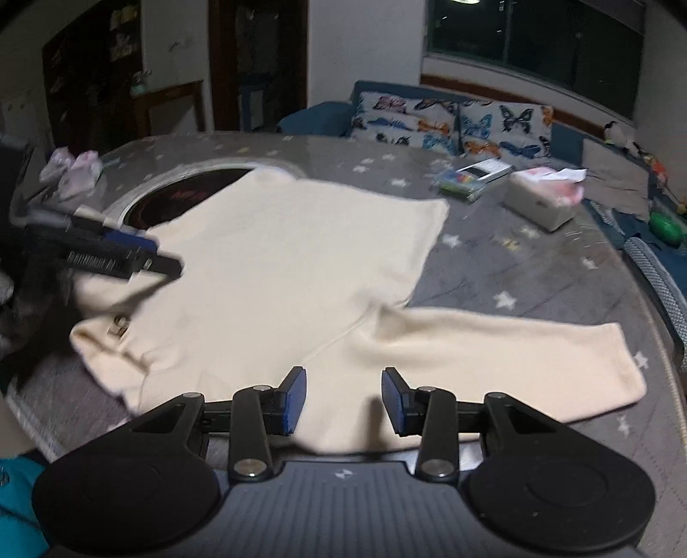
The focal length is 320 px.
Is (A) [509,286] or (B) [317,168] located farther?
(B) [317,168]

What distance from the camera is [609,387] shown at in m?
0.17

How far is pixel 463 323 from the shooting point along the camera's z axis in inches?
8.52

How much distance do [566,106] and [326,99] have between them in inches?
76.16

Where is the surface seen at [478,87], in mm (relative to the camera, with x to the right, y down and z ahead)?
(963, -1496, 1770)

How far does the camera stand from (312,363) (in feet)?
0.63

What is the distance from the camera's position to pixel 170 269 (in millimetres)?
240

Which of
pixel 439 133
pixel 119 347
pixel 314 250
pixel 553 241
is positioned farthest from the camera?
pixel 439 133

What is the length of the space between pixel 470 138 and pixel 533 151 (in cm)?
41.6

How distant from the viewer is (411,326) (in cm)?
20.9

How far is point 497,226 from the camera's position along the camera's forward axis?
35.6 centimetres

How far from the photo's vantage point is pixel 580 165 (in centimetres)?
153.5

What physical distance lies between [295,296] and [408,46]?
2175 mm

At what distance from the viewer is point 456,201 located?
0.40 metres

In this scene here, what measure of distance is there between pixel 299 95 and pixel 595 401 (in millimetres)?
2469

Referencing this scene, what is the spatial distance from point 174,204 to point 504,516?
18.33 inches

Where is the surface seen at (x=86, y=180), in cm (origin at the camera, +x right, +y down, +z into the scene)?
(-50.8, -22.9, 44.3)

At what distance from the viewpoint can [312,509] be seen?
0.147ft

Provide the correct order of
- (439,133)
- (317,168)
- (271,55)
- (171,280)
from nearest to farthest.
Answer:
(171,280)
(317,168)
(439,133)
(271,55)

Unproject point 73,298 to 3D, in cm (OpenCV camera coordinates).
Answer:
(-27.0, 0.2, 23.3)

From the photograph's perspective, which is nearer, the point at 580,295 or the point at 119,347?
the point at 119,347

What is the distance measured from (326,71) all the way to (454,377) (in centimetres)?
230.9
